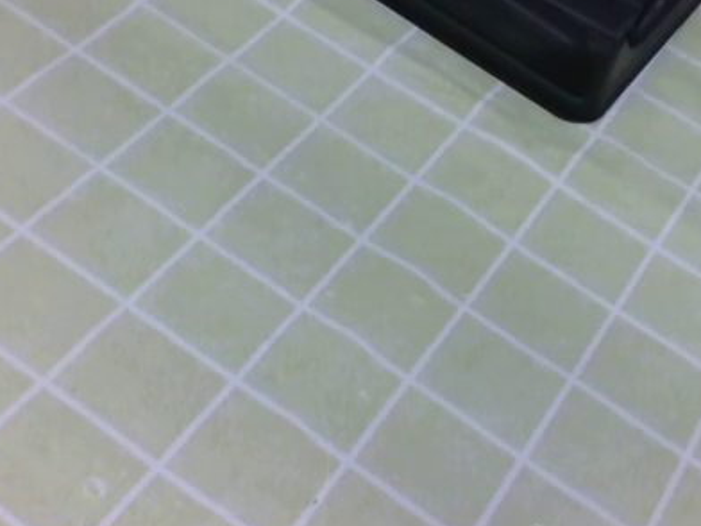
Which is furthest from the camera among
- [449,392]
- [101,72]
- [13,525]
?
[101,72]

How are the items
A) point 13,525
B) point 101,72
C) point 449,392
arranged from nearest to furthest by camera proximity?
point 13,525
point 449,392
point 101,72

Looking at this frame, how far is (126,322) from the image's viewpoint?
0.381 metres

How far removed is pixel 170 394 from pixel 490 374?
0.378 feet

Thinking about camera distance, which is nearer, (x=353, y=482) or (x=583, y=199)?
(x=353, y=482)

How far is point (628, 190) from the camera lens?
0.463 metres

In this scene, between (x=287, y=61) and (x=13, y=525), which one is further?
(x=287, y=61)

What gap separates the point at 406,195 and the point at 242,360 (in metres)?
0.103

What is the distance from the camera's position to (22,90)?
43.0 cm

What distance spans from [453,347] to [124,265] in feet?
0.405

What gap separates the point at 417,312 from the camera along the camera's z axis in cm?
40.6

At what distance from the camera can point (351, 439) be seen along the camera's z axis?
0.372m

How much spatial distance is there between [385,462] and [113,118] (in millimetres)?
174

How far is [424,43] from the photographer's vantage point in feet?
1.607

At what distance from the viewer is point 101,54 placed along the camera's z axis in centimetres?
44.9

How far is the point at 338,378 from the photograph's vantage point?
15.11 inches

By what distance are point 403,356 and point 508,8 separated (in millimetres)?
170

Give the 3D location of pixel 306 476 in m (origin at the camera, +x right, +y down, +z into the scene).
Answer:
(-0.014, 0.070, 0.361)

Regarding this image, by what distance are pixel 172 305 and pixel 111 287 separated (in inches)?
0.87

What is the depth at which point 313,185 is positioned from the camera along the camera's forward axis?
43.2cm

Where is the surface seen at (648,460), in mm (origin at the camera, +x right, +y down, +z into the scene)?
(107, 71, 390)

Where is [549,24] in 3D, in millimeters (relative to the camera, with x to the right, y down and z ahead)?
(86, -103, 463)

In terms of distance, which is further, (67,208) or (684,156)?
(684,156)
